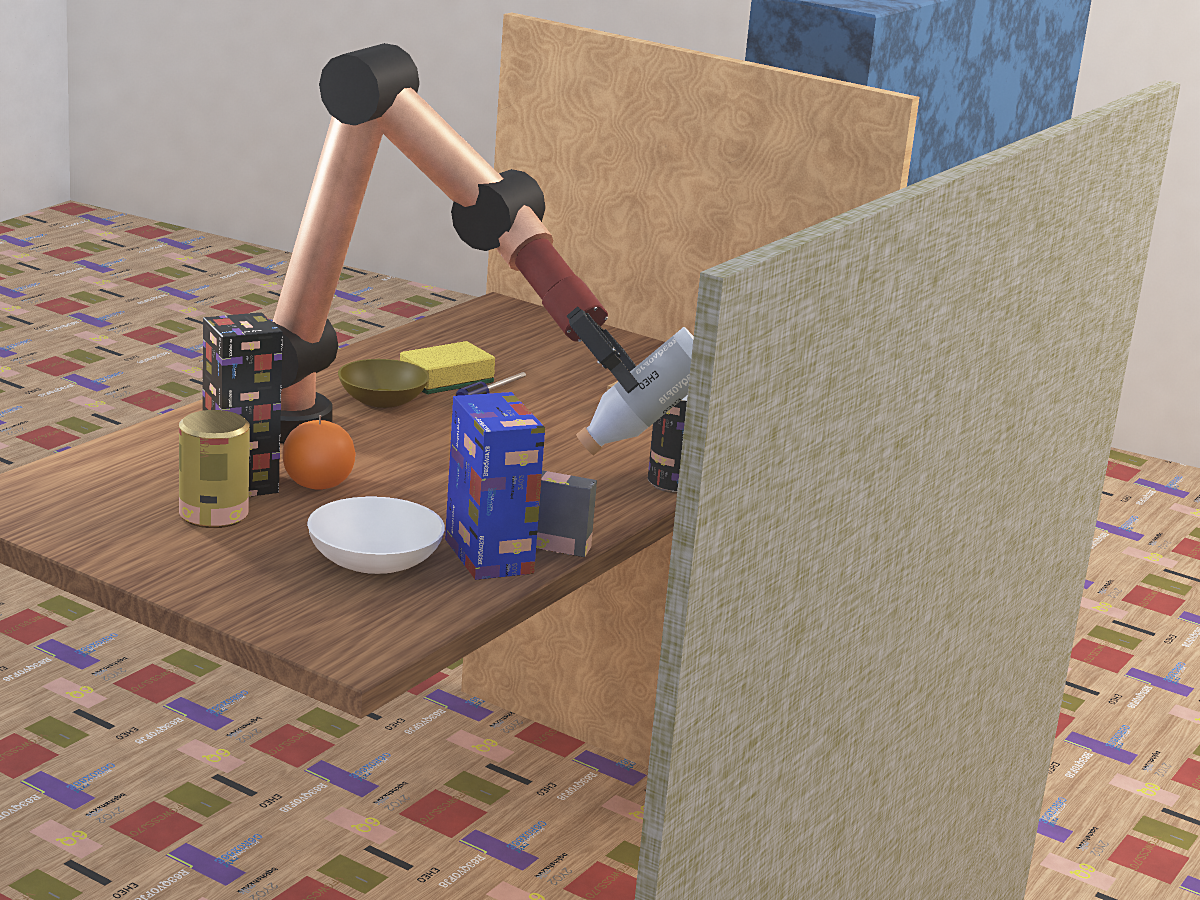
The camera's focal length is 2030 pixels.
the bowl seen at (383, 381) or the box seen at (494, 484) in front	box
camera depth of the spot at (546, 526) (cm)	217
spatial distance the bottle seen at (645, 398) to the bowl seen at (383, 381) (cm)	52
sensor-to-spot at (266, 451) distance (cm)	224
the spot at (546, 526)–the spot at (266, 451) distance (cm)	33
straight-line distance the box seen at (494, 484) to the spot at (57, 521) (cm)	48
